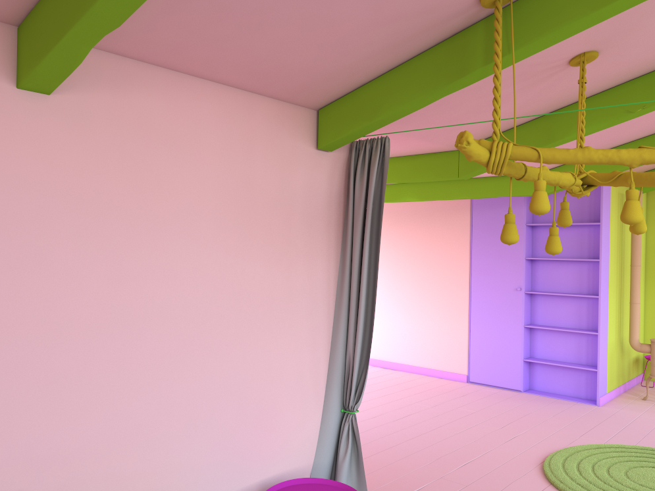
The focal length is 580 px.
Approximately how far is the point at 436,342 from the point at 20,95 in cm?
738

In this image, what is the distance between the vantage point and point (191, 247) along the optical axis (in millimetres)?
3377

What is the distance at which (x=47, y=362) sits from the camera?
2764 millimetres

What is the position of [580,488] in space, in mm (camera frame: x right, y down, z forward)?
(2049, 1961, 4703)

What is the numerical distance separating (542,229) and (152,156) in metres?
6.39

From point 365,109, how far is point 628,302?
20.9 feet

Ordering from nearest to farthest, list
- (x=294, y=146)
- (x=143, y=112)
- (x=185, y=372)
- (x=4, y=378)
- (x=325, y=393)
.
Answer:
(x=4, y=378) < (x=143, y=112) < (x=185, y=372) < (x=294, y=146) < (x=325, y=393)

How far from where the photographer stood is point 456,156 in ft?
18.6

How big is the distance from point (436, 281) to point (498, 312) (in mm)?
1103

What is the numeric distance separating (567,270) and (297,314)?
5.25 m

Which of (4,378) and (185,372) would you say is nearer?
(4,378)

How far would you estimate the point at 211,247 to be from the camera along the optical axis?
348 cm

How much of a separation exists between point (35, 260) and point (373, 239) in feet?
7.63

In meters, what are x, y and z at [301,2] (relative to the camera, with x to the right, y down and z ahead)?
(-0.13, -1.19, 2.86)

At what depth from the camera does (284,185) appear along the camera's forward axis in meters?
3.93

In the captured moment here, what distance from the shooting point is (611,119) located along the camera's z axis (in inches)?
188

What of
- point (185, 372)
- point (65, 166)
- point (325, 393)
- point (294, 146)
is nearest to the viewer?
point (65, 166)

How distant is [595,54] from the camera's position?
4.02 m

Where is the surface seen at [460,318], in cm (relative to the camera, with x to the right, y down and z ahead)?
(199, 110, 875)

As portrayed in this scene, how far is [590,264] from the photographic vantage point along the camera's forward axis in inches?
306

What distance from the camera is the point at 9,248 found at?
2.64 metres

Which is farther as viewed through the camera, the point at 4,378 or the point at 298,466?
the point at 298,466

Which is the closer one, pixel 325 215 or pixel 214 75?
pixel 214 75
